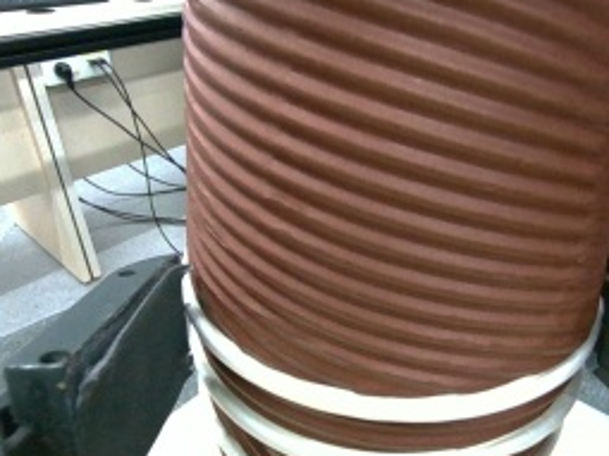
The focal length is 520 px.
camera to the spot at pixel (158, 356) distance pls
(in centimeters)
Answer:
Depth: 8.7 cm.
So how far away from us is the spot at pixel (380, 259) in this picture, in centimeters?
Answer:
Approximately 6.1 cm.
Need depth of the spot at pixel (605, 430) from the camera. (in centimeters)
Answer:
36.8 cm.
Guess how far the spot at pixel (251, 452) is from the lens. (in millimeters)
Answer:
82 mm or so.
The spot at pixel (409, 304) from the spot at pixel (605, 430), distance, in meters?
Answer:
About 0.401 m, straight-line.
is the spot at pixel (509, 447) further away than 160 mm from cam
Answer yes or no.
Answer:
no
